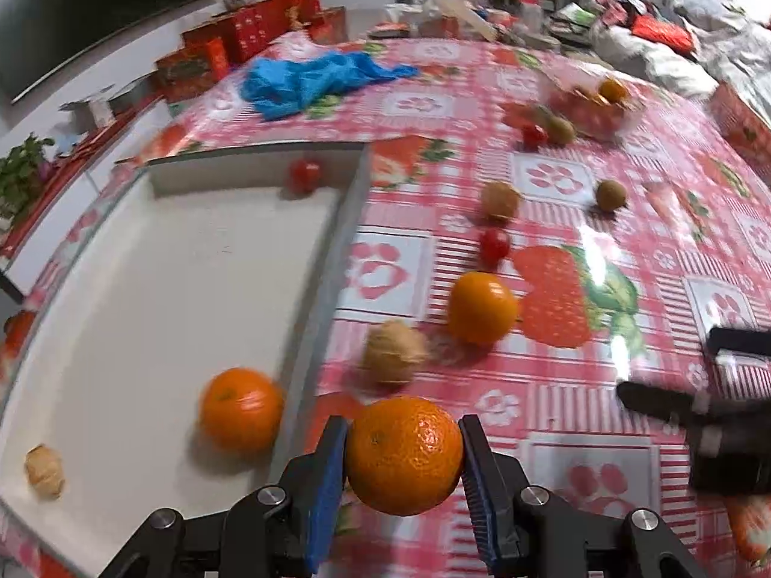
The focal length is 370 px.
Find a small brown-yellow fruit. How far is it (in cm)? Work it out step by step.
Location: (394, 351)
Endpoints: (376, 381), (409, 327)
Span in pixels = sqrt((409 - 376)**2 + (381 - 327)**2) = 63 px
Physical span ~ 2.9 cm
Depth = focal length * physical span / span in pixels = 370 * 2.9 / 63 = 17.0 cm
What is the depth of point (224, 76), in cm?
131.4
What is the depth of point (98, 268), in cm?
21.4
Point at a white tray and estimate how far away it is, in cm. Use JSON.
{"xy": [207, 273], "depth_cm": 21.3}
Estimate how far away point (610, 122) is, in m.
0.28
